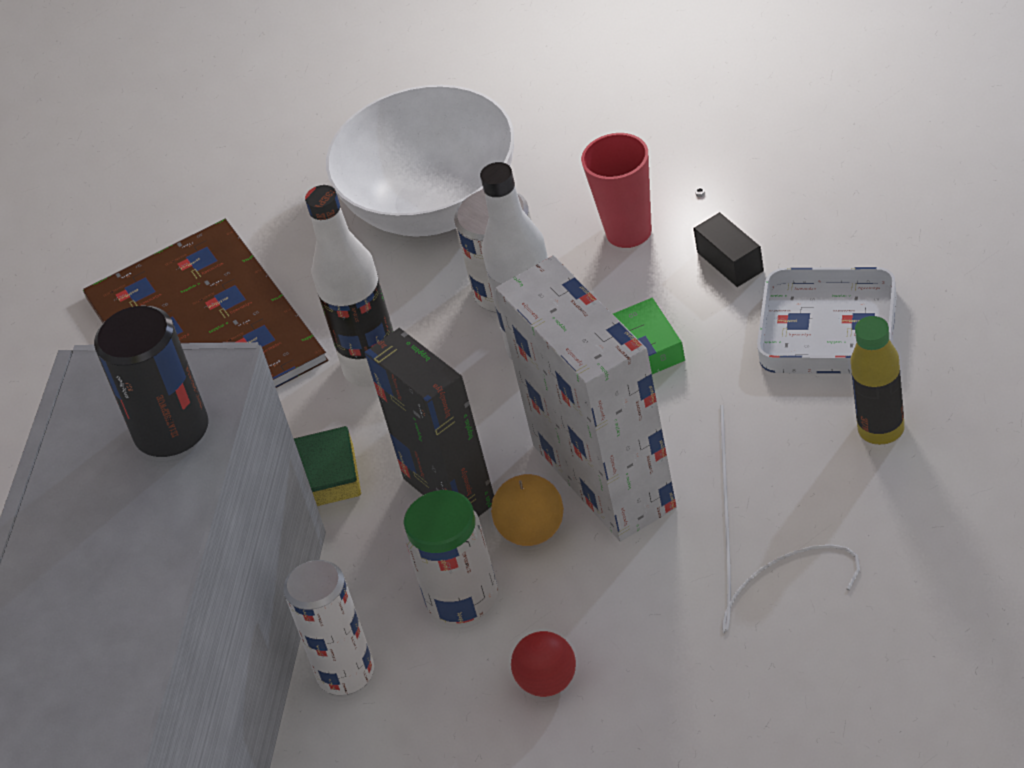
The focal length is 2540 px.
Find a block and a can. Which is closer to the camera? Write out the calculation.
Block: pixel (728, 249), depth ≈ 250.1 cm
Can: pixel (151, 380), depth ≈ 206.0 cm
Comparison: 206.0 < 250.1
Closer to the camera: can
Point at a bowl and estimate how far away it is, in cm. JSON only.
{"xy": [417, 156], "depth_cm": 270.6}
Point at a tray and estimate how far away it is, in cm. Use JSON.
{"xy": [820, 316], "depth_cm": 246.5}
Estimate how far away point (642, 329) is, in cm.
245.9
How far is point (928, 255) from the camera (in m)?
2.500
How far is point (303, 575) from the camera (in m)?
2.180
